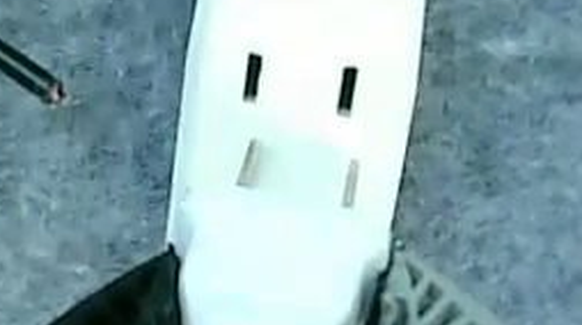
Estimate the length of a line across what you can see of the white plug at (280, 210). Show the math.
Real span ≈ 2.7 cm
Endpoints: (172, 195), (390, 226)
Apparent span = √((390 - 172)² + (226 - 195)²) = 220 px
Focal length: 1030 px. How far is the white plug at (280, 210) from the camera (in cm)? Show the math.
Depth = focal length × real span / apparent span = 1030 × 2.7 / 220 = 12.6 cm
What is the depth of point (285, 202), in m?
0.126
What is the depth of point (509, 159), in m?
0.154
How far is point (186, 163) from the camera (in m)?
0.129
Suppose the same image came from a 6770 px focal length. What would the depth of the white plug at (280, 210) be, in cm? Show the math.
Depth = focal length × real span / apparent span = 6770 × 2.7 / 220 = 83.1 cm
